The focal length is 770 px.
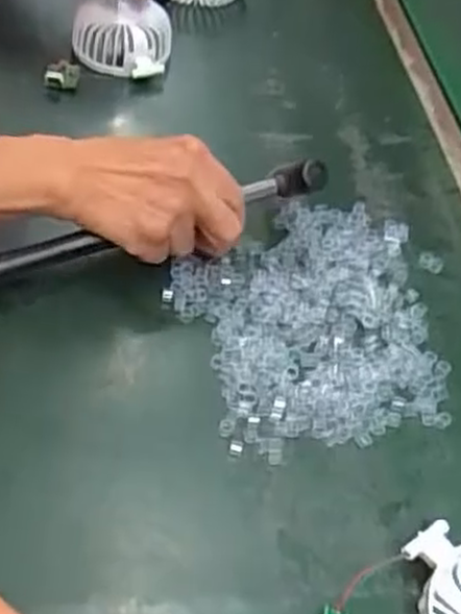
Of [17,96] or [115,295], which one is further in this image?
[17,96]

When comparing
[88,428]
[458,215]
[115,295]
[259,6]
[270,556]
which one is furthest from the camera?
[259,6]

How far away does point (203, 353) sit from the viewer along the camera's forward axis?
0.50m

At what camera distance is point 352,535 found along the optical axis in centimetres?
43.3

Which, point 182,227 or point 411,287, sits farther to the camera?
point 411,287

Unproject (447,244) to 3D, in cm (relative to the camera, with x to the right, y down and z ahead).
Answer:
(15.9, -4.5, 59.4)

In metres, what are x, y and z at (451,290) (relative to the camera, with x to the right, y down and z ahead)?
(0.154, -0.010, 0.564)

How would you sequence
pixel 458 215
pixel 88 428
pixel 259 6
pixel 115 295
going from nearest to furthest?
pixel 88 428
pixel 115 295
pixel 458 215
pixel 259 6

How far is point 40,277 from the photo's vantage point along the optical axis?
51.6cm

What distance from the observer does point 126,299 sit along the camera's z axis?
514 millimetres

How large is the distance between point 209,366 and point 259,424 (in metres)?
0.05

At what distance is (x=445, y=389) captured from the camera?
1.662 ft

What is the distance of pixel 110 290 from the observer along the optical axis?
1.693ft

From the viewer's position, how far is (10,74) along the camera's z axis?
652 millimetres

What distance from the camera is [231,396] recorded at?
0.48 meters

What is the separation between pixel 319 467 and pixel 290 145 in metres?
0.29

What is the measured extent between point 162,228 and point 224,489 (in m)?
0.17

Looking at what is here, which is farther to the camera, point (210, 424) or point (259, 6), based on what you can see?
point (259, 6)

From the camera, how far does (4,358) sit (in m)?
0.48

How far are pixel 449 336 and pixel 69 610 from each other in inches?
12.04

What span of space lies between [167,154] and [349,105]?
24.8 centimetres

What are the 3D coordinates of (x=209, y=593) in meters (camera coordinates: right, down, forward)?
(-0.012, 0.154, 0.405)

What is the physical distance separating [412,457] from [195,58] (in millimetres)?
419
